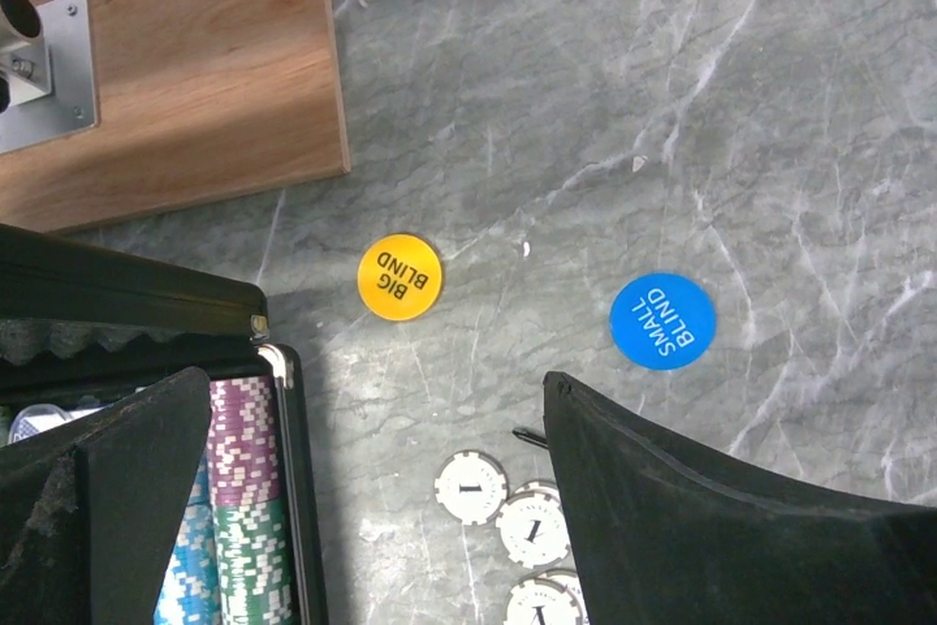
the wooden board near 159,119 fingertip range = 30.2 cm
the yellow disc near 400,275 distance to camera = 32.9 cm
the blue disc near 661,319 side relative to gripper (left/right) = Right
the blue disc near 661,319 distance from lens = 29.2 cm
